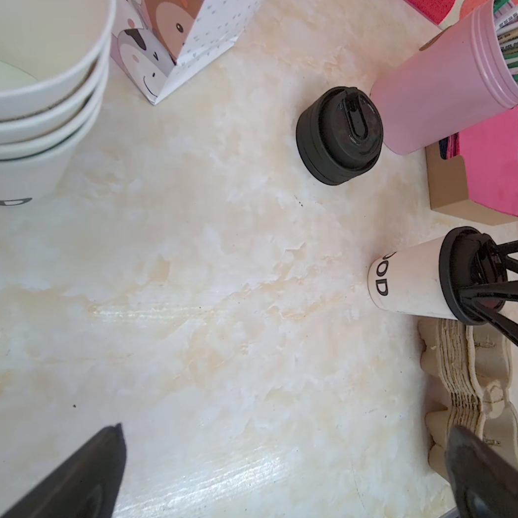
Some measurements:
Sideways bump of the pink tumbler with the gripper: trailing edge is left or right, camera view?
Left
If the camera pans left, does the pink tumbler leave the frame earlier or later than whatever is at the centre right now?
Earlier
